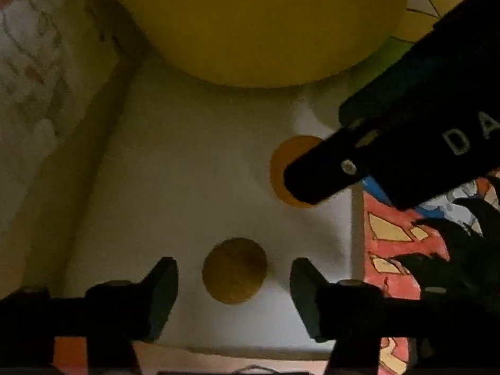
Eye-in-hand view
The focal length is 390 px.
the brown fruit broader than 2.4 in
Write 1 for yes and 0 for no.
0

